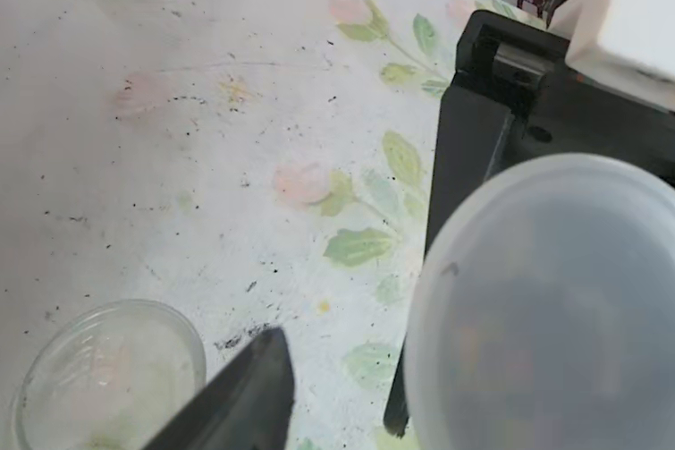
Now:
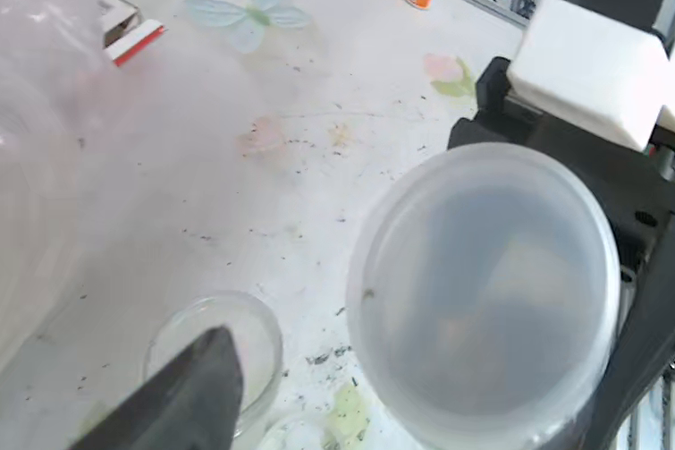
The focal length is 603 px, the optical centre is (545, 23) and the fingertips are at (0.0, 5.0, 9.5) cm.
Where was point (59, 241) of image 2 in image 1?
out of view
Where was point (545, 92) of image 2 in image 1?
[637, 66]
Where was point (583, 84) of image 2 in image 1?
out of view
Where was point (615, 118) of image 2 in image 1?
out of view
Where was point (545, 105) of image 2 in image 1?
[611, 76]
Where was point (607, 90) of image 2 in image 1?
out of view
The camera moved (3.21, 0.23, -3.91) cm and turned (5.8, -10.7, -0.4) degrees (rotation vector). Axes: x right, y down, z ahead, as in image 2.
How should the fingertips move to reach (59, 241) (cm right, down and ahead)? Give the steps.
In image 1: out of view, so can't triangulate
Estimated depth ≈ 21.9 cm
Right of the camera ≈ -17.6 cm
Down from the camera ≈ 7.4 cm
Offset = (right, down, depth) - fingertips = (-17.6, 7.4, 21.9) - (0.0, 5.0, 9.5) = (-17.6, 2.4, 12.4) cm
Between the fingers? no
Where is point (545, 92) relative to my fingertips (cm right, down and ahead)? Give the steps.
In image 1: (637, 66)
Lens distortion: small
Without the rotation = (637, 66) rotated by (-5.8, 10.7, 0.4) degrees = (759, 133)
Disparity in x = 759 - 545 = 214 px
Pixels from centre = 759 - 545 = 214 px
Depth = (focal length · move right - pixels from centre · move ahead) / disparity = (603 · 3.21 - 214 · (-3.91)) / 214 = (1935.63 - (-836.74)) / 214 = 2772.37 / 214 = 13.0 cm
Right of the camera = (x - centre x) · depth / focal length = (545 - 545) · 13.0 / 603 = 0.0 cm
Down from the camera = (y - centre y) · depth / focal length = (92 - 23) · 13.0 / 603 = 1.5 cm
Offset = (right, down, depth) - fingertips = (0.0, 1.5, 13.0) - (0.0, 5.0, 9.5) = (0.0, -3.5, 3.5) cm
Between the fingers? no
